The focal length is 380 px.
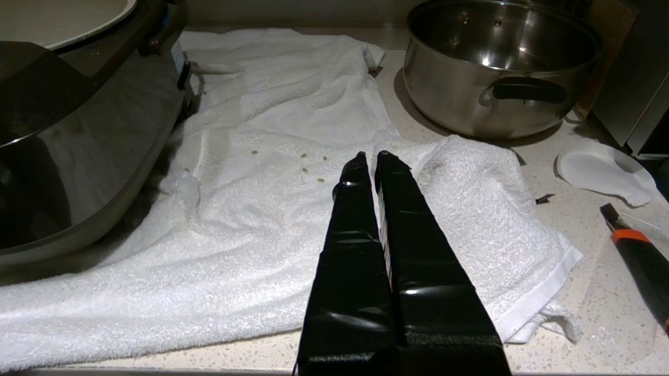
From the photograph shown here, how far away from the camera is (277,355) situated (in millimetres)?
302

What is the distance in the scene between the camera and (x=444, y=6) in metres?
0.558

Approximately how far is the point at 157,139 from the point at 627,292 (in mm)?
486

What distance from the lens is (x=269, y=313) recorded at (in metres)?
0.317

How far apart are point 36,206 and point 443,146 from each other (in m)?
0.341

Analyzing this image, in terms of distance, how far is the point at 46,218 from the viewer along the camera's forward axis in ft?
0.980

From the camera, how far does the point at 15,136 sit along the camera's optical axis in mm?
254

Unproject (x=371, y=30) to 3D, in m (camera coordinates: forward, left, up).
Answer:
(0.692, -0.069, 0.293)

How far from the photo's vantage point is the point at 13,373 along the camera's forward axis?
281mm

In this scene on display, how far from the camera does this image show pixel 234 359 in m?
0.301

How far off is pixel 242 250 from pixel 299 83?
0.296 metres

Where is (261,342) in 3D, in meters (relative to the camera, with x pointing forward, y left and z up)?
(0.311, 0.059, -0.125)

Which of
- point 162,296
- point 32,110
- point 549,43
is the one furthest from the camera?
point 549,43

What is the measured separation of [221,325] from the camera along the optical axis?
0.313 meters

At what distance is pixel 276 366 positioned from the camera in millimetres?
295

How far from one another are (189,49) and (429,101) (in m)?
0.415

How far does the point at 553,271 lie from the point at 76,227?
399 mm

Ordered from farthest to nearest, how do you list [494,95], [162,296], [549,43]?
[549,43] → [494,95] → [162,296]

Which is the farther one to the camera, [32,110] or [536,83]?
[536,83]

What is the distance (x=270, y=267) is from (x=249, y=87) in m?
0.312

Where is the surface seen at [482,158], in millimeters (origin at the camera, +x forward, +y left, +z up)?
(341, -136, 27)

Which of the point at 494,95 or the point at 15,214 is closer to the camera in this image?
the point at 15,214

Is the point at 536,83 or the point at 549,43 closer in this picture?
the point at 536,83
